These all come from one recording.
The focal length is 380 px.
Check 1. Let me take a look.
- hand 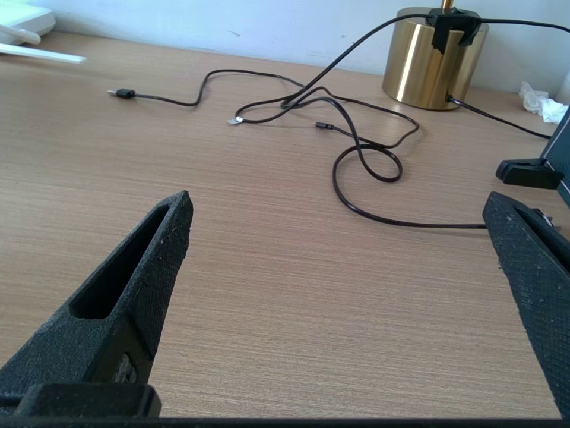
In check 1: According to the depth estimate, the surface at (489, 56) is 56.0 centimeters from the camera.
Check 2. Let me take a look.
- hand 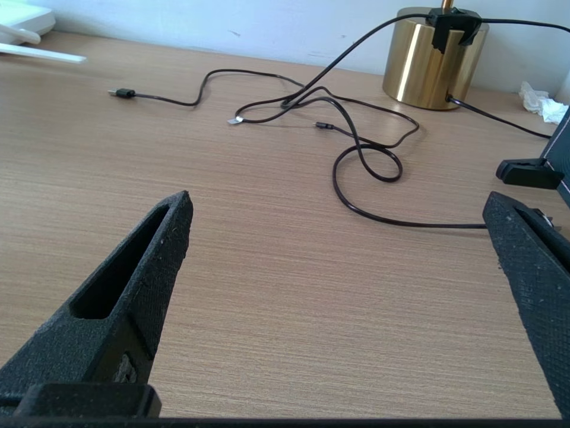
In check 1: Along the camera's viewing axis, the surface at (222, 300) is 25.1 centimeters out.
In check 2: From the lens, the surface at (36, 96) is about 45.2 centimeters away.
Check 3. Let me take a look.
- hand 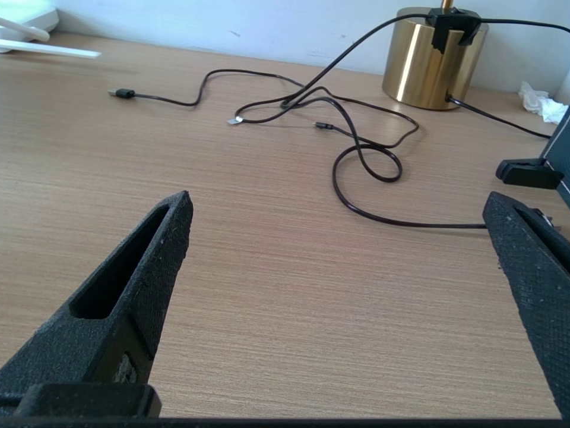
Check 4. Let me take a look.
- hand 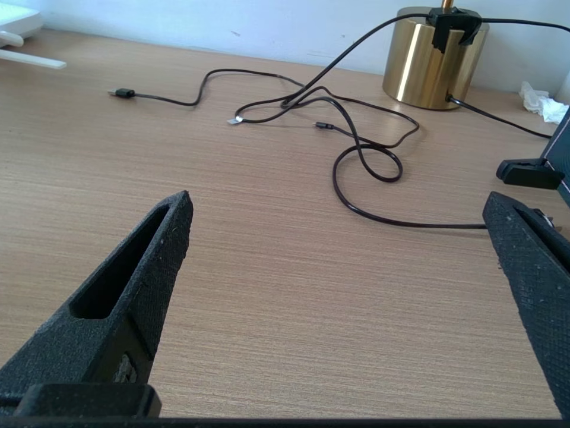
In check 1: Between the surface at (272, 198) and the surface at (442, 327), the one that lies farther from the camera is the surface at (272, 198).
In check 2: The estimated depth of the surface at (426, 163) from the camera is 40.2 centimeters.
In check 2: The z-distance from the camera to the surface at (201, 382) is 20.8 centimeters.
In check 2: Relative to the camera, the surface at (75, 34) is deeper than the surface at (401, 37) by 13.9 centimeters.
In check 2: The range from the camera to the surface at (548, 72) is 56.1 centimeters.
